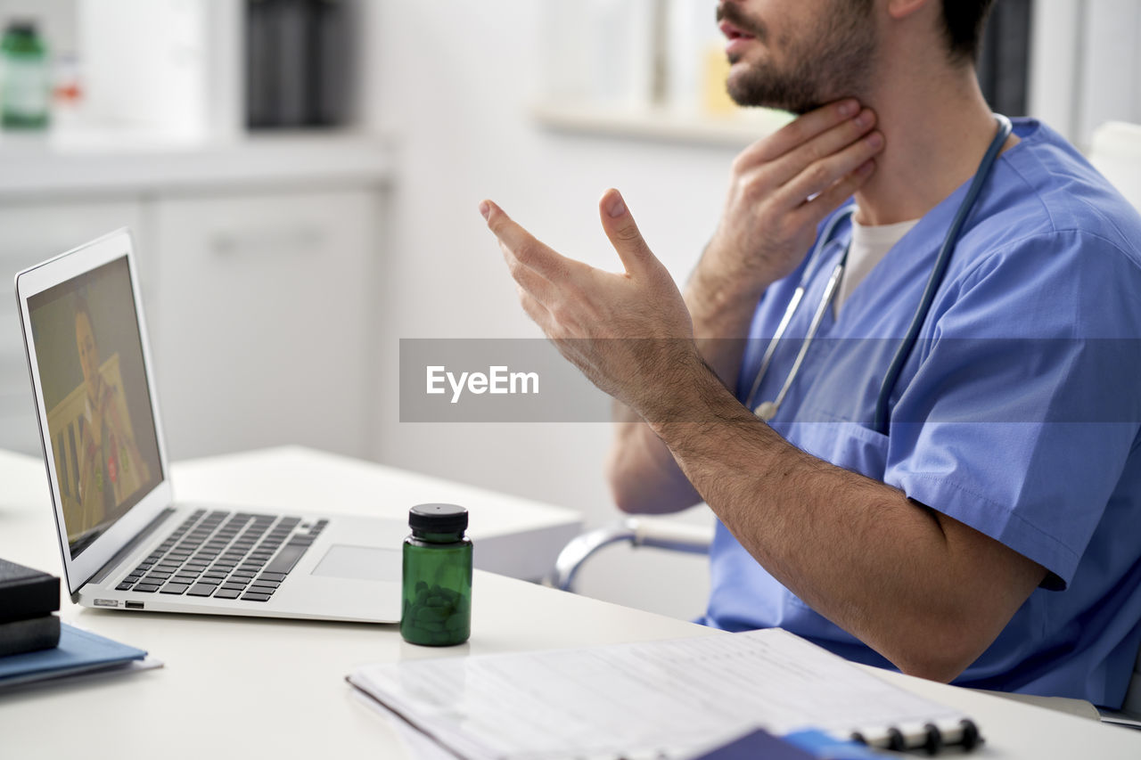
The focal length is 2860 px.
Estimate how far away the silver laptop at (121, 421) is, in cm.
196.1
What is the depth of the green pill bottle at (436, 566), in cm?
183.8
